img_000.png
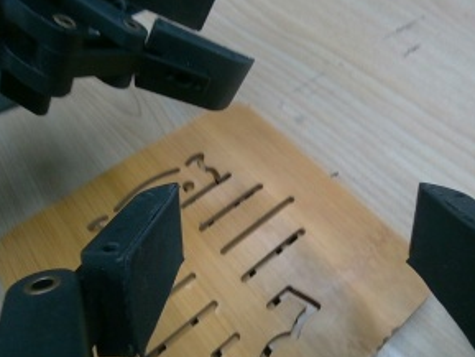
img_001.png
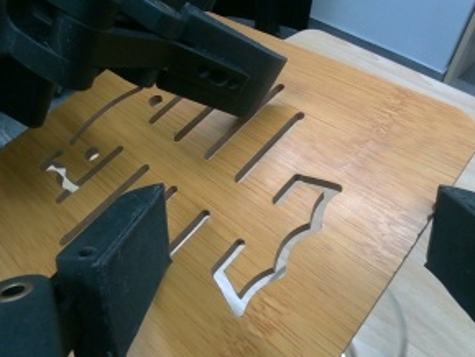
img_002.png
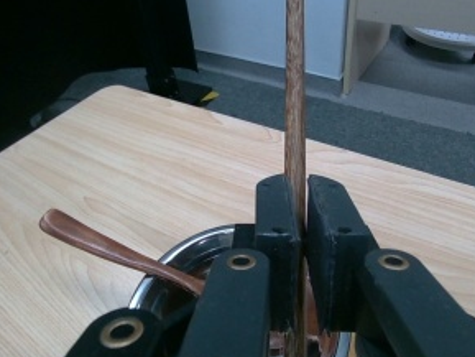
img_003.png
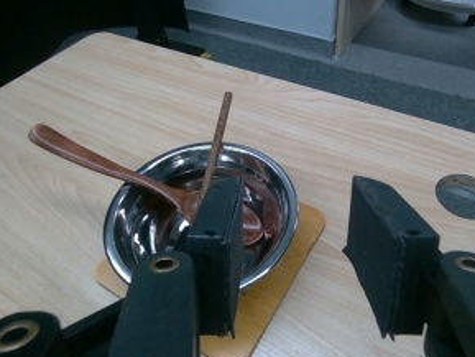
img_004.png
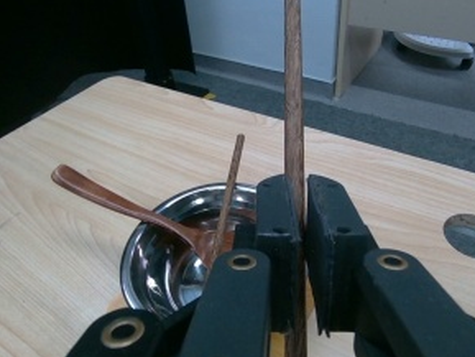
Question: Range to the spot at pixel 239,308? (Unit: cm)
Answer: 5.8 cm.

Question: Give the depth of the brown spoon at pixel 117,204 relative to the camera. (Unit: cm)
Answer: 28.0 cm.

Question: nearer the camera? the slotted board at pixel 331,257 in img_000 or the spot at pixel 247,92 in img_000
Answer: The slotted board at pixel 331,257 in img_000.

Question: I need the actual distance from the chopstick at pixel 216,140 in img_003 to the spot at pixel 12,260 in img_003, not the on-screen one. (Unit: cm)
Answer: 19.5 cm.

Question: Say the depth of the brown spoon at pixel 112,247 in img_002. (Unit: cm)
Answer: 23.9 cm.

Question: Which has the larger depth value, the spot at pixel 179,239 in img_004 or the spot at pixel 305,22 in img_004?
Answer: The spot at pixel 305,22 in img_004.

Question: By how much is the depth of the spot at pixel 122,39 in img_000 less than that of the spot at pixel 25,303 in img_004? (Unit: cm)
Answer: 19.3 cm.

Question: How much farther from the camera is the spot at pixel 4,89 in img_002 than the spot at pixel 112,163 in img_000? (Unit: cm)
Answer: 105.6 cm.

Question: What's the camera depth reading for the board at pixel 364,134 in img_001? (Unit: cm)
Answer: 9.8 cm.

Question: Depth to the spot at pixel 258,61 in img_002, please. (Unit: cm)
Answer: 167.5 cm.

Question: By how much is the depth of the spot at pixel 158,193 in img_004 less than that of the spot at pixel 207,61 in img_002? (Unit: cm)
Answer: 144.1 cm.

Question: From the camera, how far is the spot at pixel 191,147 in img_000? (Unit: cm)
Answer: 18.6 cm.

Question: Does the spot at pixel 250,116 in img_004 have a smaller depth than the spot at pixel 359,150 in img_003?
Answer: No.

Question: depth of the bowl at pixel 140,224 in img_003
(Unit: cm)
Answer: 27.3 cm.

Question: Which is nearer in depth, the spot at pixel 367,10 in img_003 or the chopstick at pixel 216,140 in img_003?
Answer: The chopstick at pixel 216,140 in img_003.

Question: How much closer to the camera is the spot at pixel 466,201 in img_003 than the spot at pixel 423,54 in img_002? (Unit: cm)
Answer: 137.0 cm.

